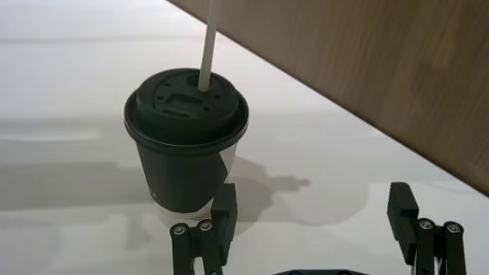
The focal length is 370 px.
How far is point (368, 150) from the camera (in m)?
0.420
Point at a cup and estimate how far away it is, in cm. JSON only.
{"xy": [187, 129], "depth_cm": 24.5}
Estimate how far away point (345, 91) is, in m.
0.468
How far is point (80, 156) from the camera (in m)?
0.341
